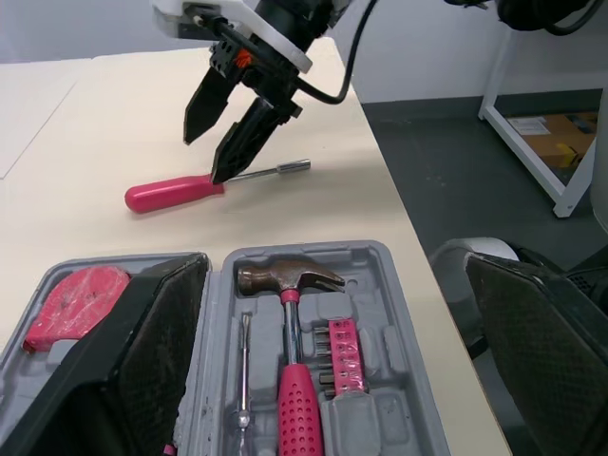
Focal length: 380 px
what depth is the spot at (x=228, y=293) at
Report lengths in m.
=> 0.245 metres
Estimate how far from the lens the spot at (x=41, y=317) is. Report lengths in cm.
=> 23.5 centimetres
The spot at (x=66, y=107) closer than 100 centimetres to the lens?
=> yes
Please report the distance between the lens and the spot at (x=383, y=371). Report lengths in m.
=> 0.213 metres
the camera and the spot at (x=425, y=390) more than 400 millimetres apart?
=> no
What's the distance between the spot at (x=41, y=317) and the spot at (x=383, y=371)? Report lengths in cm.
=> 21.5 centimetres
